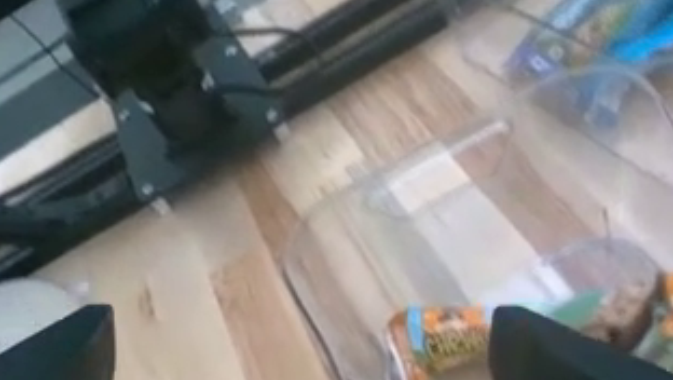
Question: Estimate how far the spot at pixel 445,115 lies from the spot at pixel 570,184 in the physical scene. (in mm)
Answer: The actual distance between the spot at pixel 570,184 and the spot at pixel 445,115 is close to 104 mm.

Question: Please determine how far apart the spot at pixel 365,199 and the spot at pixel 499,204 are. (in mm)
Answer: The vector from the spot at pixel 365,199 to the spot at pixel 499,204 has a length of 84 mm.

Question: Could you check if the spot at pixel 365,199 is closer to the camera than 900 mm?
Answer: Yes.

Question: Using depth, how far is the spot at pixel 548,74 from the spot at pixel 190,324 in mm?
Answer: A string stretched from the spot at pixel 548,74 to the spot at pixel 190,324 would measure 269 mm.

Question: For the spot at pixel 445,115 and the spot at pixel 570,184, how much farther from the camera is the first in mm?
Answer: From the camera, the spot at pixel 445,115 is more distant than the spot at pixel 570,184 by 73 mm.

